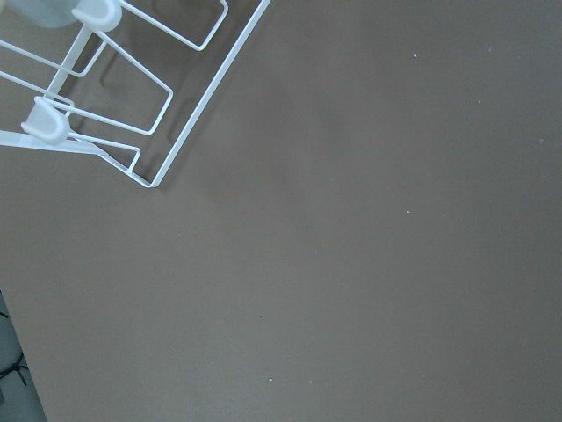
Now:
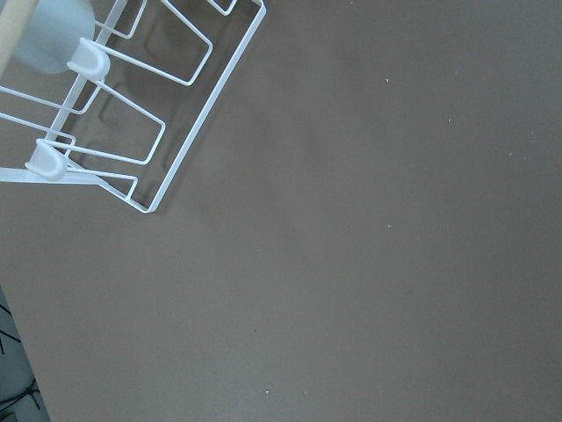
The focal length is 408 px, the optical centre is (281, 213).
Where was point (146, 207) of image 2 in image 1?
[148, 182]
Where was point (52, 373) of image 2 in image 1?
[43, 352]
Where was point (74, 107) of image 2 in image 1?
[73, 69]
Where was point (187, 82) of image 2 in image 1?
[198, 46]
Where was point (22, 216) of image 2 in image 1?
[14, 186]
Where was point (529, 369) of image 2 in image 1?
[544, 366]
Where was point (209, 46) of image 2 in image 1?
[224, 7]
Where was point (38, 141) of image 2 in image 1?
[36, 98]
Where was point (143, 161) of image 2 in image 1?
[147, 131]
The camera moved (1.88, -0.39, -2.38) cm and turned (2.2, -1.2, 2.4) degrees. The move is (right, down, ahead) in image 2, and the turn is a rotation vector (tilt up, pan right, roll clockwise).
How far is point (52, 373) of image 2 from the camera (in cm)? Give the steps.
In image 1: (43, 352)
Lens distortion: small
Without the rotation = (43, 352) rotated by (-2.2, 1.2, -2.4) degrees = (57, 378)
Disparity in x = 57 − 52 = 5 px, too small to triangulate
Depth by eye ≈ 44.3 cm
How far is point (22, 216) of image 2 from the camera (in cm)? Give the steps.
In image 1: (14, 186)
Lens distortion: small
Without the rotation = (14, 186) rotated by (-2.2, 1.2, -2.4) degrees = (26, 213)
Disparity in x = 26 − 22 = 4 px, too small to triangulate
Depth by eye ≈ 43.6 cm
